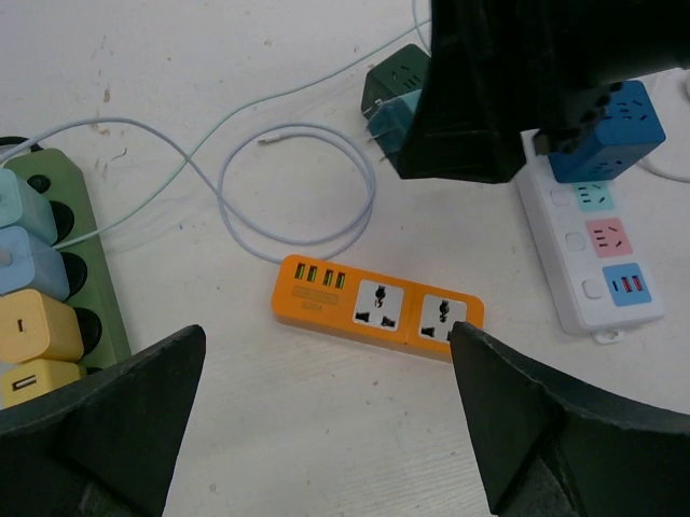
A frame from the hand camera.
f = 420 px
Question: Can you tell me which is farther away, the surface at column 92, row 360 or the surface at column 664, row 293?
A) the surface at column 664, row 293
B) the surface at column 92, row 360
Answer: A) the surface at column 664, row 293

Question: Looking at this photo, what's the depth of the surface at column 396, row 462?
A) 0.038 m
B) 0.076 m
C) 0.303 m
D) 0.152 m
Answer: C) 0.303 m

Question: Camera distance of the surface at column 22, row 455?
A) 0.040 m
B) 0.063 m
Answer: B) 0.063 m

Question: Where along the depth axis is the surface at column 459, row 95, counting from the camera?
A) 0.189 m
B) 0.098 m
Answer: A) 0.189 m

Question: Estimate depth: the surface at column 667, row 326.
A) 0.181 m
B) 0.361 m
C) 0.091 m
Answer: B) 0.361 m

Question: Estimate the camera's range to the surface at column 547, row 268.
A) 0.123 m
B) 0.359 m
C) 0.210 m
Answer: B) 0.359 m

